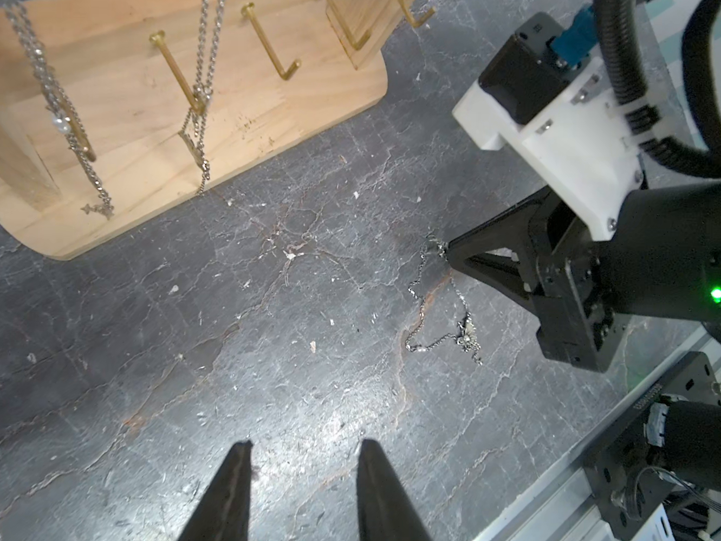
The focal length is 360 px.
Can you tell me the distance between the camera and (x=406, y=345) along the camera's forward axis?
0.260 meters

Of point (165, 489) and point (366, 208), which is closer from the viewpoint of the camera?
point (165, 489)

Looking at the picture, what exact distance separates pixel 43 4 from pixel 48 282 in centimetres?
11.9

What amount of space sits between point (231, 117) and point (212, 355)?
0.427 feet

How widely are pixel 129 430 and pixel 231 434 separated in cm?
5.3

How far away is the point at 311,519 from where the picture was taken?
0.697 ft

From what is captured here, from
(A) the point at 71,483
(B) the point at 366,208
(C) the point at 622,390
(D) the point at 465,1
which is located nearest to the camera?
(A) the point at 71,483

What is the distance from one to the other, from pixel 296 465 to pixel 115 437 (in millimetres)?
100

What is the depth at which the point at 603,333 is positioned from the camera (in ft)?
0.664

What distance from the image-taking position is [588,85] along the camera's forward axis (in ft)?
0.544

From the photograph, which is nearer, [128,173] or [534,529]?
[128,173]

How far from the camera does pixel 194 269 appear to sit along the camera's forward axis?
0.195m

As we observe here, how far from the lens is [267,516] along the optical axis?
0.200 metres

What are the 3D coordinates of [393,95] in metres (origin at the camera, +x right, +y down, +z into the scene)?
(0.022, -0.125, 0.283)

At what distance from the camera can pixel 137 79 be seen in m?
0.180

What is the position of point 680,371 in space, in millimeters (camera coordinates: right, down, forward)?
(294, 88, 397)

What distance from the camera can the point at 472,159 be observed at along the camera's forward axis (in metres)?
0.316

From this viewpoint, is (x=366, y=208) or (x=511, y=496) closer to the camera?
(x=366, y=208)

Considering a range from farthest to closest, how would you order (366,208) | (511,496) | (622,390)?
(622,390) > (511,496) > (366,208)

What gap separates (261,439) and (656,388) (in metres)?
0.368

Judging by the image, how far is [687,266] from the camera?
171 millimetres

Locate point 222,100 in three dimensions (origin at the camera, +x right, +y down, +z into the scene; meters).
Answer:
(-0.082, -0.095, 0.203)

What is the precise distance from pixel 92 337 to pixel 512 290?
24.8 centimetres
